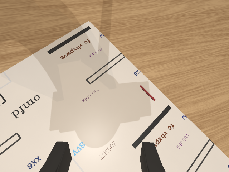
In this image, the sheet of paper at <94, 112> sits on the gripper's left.
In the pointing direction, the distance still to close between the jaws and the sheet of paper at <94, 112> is 6.3 cm.
